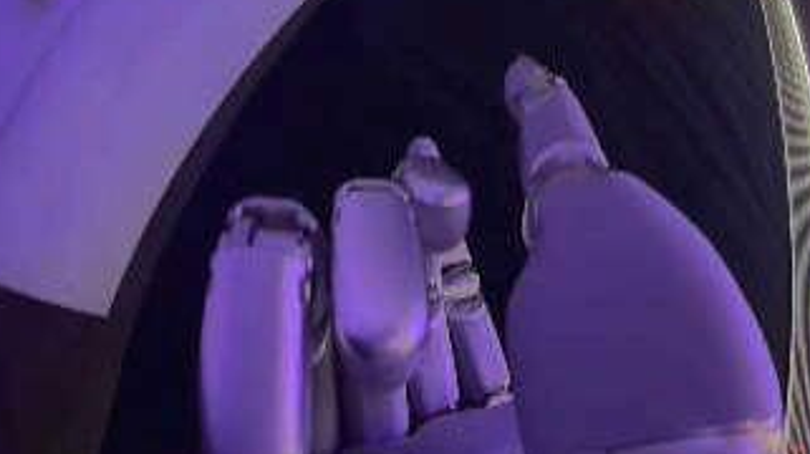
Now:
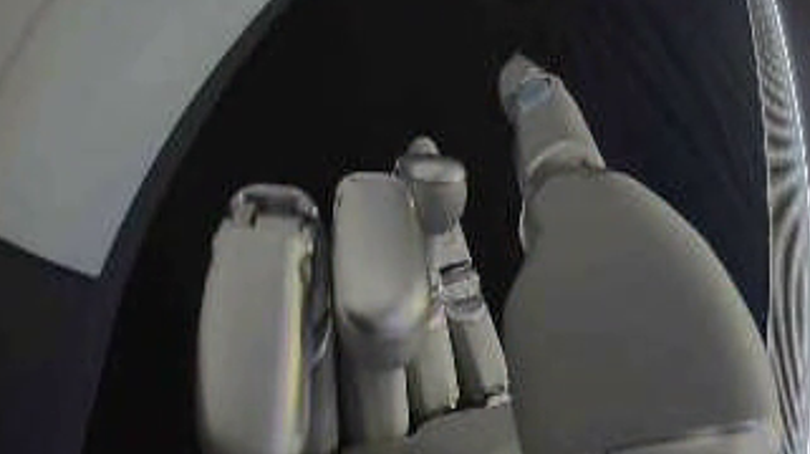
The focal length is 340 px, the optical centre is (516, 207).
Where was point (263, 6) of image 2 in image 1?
[265, 44]
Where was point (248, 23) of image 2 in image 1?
[250, 62]
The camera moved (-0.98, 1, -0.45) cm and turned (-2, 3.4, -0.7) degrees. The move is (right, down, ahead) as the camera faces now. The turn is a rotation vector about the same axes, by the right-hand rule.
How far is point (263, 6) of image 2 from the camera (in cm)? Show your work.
Match in image 1: (265, 44)
Lens distortion: too large to triangulate
Depth by eye: about 16.4 cm
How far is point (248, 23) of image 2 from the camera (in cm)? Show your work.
Match in image 1: (250, 62)
Lens distortion: too large to triangulate
Depth by eye: about 15.8 cm
